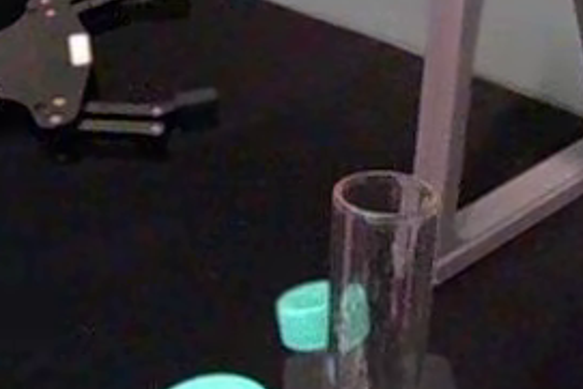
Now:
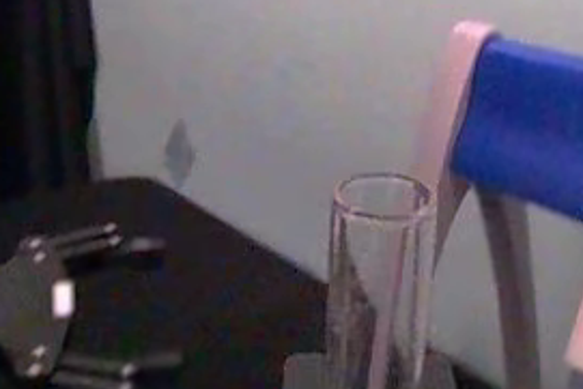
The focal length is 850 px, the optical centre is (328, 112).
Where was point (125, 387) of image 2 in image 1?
[158, 127]
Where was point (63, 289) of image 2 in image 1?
[79, 40]
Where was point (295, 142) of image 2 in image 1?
out of view
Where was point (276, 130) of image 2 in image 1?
out of view
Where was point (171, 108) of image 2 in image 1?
out of view
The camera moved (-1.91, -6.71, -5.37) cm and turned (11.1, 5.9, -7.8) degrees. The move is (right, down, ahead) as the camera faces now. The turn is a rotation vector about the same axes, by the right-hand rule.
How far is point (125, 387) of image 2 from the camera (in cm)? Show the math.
Same point in image 1: (158, 127)
Lens distortion: small
Corrected for the turn = (158, 127) rotated by (-11.1, -5.9, 7.8) degrees = (48, 266)
Disparity in y = 266 − 387 = -121 px
Pixels from centre = 266 − 112 = 154 px
Depth = (focal length × move down − pixels from centre × move ahead) ÷ disparity = (850 × (-6.71) − 154 × (-5.37)) ÷ (-121) = (-5703.5 − (-826.98)) ÷ (-121) = -4876.52 ÷ (-121) = 40.3 cm
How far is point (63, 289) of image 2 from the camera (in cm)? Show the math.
Same point in image 1: (79, 40)
Lens distortion: small
Corrected for the turn = (79, 40) rotated by (-11.1, -5.9, 7.8) degrees = (-18, 165)
Disparity in y = 165 − 289 = -124 px
Pixels from centre = 165 − 112 = 53 px
Depth = (focal length × move down − pixels from centre × move ahead) ÷ disparity = (850 × (-6.71) − 53 × (-5.37)) ÷ (-124) = (-5703.5 − (-284.61)) ÷ (-124) = -5418.89 ÷ (-124) = 43.7 cm
